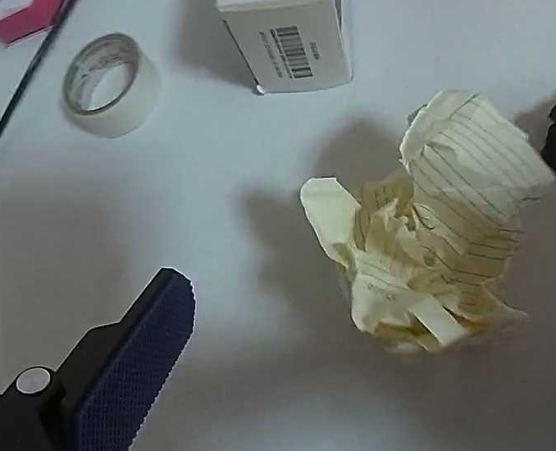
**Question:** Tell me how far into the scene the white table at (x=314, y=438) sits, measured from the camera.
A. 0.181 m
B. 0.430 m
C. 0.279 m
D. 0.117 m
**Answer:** A

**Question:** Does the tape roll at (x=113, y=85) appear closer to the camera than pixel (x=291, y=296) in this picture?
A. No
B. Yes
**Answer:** A

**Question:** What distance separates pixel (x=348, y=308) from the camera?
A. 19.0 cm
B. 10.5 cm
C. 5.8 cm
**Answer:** A

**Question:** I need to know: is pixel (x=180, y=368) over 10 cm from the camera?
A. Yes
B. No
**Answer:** A

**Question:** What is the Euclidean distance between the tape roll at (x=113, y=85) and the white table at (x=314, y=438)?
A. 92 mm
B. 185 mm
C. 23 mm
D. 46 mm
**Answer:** B

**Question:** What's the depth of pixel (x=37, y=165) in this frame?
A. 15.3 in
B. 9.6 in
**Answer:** B

